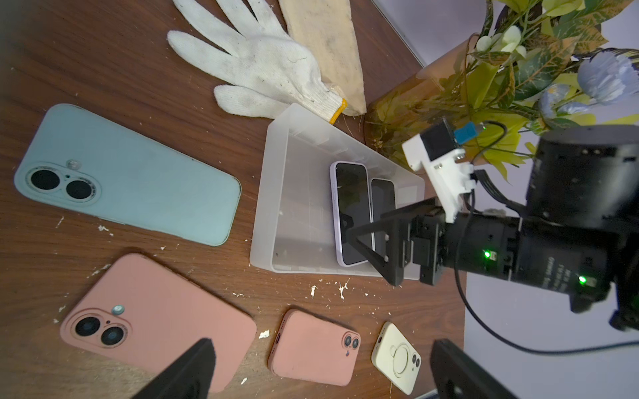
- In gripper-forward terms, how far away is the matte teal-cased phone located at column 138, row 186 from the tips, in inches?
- Estimated 4.9 inches.
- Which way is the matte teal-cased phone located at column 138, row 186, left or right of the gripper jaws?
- Left!
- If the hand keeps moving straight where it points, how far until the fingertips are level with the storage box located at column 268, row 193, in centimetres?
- That'd be 18.0 centimetres.
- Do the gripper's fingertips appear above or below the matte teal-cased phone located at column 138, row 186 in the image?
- In the image, the gripper's fingertips are below the matte teal-cased phone located at column 138, row 186.
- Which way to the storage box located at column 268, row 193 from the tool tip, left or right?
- Left, no doubt.
